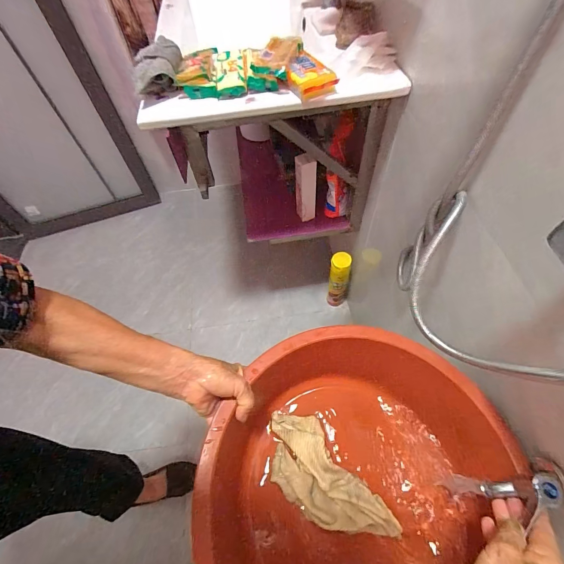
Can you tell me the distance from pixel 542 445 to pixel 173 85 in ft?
2.482

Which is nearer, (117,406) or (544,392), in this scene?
(544,392)

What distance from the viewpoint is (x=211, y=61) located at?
1.792ft

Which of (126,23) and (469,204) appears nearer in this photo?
(469,204)

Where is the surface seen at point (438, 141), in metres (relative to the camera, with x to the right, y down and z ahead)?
(0.327, -0.294, 0.642)

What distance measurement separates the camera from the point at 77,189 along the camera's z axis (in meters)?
1.404

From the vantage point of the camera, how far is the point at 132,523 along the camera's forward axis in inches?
34.96

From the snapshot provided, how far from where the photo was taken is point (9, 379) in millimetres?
1112

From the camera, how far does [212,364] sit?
0.362 metres

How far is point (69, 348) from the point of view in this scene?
0.323m

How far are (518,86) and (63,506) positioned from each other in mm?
931

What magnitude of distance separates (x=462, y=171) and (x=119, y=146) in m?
1.365

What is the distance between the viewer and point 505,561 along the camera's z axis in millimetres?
251

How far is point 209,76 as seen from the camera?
52.8cm

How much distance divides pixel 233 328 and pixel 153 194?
809mm

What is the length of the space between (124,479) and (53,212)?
49.97 inches

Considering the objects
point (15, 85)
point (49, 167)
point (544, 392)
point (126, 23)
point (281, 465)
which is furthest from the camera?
point (49, 167)

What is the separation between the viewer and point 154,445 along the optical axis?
3.206 ft

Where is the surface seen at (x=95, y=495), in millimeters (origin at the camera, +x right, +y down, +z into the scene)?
(-376, 429, 618)

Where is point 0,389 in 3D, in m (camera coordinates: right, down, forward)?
(-0.993, 0.379, 1.082)

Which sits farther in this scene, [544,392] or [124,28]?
[124,28]

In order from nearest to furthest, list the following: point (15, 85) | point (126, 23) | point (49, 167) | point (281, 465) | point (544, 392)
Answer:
point (544, 392), point (281, 465), point (126, 23), point (15, 85), point (49, 167)

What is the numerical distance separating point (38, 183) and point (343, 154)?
1.353 m
